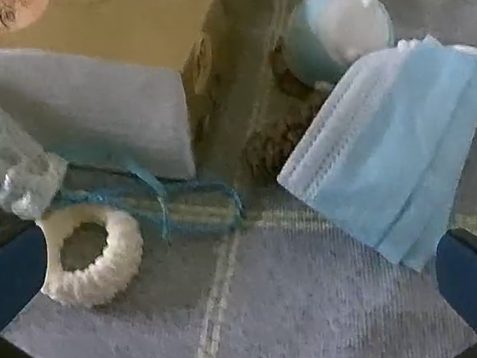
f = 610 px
Input: Which side of the photo is the blue face mask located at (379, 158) not on, left or right?
Output: Left.
Input: Where, left or right, would the blue face mask be in a left-right mirrored copy of the picture?
Output: Left.
